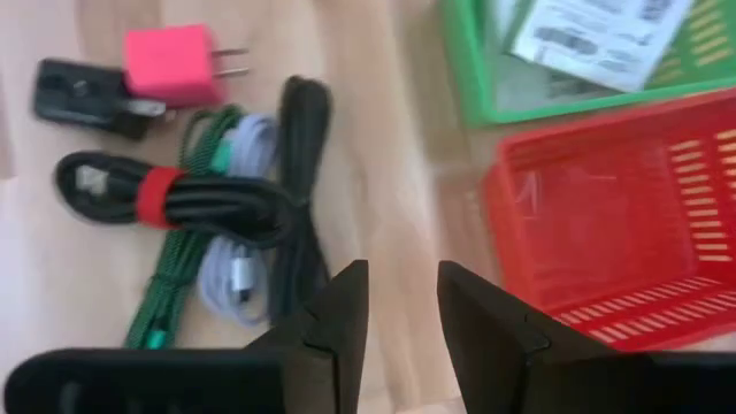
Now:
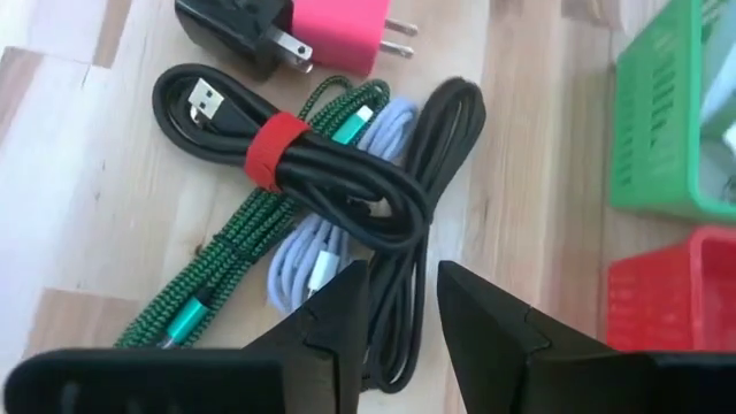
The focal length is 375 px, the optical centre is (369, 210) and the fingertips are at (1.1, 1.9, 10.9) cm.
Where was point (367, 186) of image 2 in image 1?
[239, 204]
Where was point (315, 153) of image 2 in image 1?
[190, 193]
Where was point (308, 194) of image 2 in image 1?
[201, 225]
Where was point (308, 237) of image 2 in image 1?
[220, 252]
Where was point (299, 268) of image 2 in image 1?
[222, 277]
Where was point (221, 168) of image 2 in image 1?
[135, 225]
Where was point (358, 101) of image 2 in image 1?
[221, 127]
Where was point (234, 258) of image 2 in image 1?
[172, 287]
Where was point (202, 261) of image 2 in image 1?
[150, 298]
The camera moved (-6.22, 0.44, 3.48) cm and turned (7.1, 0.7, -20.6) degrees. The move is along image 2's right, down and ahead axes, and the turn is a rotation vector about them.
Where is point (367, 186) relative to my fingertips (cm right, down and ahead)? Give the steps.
Same point in image 1: (239, 204)
Lens distortion: small
Without the rotation = (239, 204) rotated by (-7.1, -0.7, 20.6) degrees = (236, 203)
Shift in x = 236 - 367 = -131 px
Pixels from centre = 236 - 369 = -133 px
Depth = (focal length · move right - pixels from centre · move ahead) / shift = (375 · (-6.22) - (-133) · 3.48) / (-131) = (-2332.5 - (-462.84)) / (-131) = -1869.66 / (-131) = 14.3 cm
Right of the camera = (x - centre x) · depth / focal length = (367 - 369) · 14.3 / 375 = -0.1 cm
Down from the camera = (y - centre y) · depth / focal length = (186 - 210) · 14.3 / 375 = -0.9 cm
Offset = (right, down, depth) - fingertips = (-0.1, -0.9, 14.3) - (1.1, 1.9, 10.9) = (-1.2, -2.8, 3.4) cm
If I closed now, would that point be between the fingertips? no
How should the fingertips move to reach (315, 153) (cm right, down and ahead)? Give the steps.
Same point in image 1: (190, 193)
Lens distortion: small
Without the rotation = (190, 193) rotated by (-7.1, -0.7, 20.6) degrees = (195, 176)
Shift in x = 195 - 315 = -120 px
Pixels from centre = 195 - 369 = -174 px
Depth = (focal length · move right - pixels from centre · move ahead) / shift = (375 · (-6.22) - (-174) · 3.48) / (-120) = (-2332.5 - (-605.52)) / (-120) = -1726.98 / (-120) = 14.4 cm
Right of the camera = (x - centre x) · depth / focal length = (315 - 369) · 14.4 / 375 = -2.1 cm
Down from the camera = (y - centre y) · depth / focal length = (153 - 210) · 14.4 / 375 = -2.2 cm
Offset = (right, down, depth) - fingertips = (-2.1, -2.2, 14.4) - (1.1, 1.9, 10.9) = (-3.2, -4.1, 3.5) cm
If I closed now, would that point be between the fingertips? no
